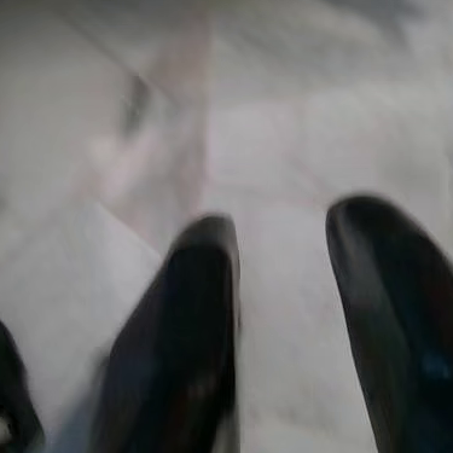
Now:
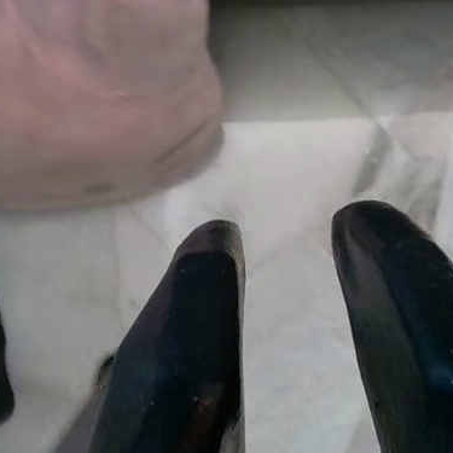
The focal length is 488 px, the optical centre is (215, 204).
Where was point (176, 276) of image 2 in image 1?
on the gripper
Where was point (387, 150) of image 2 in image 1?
[147, 98]
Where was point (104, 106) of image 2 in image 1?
out of view
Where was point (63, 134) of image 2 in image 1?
out of view
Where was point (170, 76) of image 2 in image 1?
out of view
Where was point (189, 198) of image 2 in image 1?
out of view
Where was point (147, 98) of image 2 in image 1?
out of view
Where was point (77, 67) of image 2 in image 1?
out of view
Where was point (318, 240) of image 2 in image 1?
[92, 196]
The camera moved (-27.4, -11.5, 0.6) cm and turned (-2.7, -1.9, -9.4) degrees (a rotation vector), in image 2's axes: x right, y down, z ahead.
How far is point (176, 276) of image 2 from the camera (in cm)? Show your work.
Match in image 1: it moves with the camera, so can't triangulate
Depth by eye ~ 7.1 cm
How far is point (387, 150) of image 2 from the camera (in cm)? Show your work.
Match in image 1: (147, 98)
Lens distortion: small
With the camera's turn undone = (147, 98) rotated by (2.7, 1.9, 9.4) degrees = (183, 66)
Shift in x = 183 - 387 = -204 px
Pixels from centre = 183 - 215 = -32 px
Depth = (focal length * move right - pixels from centre * move ahead) / shift = (488 * (-27.4) - (-32) * 0.6) / (-204) = (-13371.2 - (-19.2)) / (-204) = -13352 / (-204) = 65.5 cm
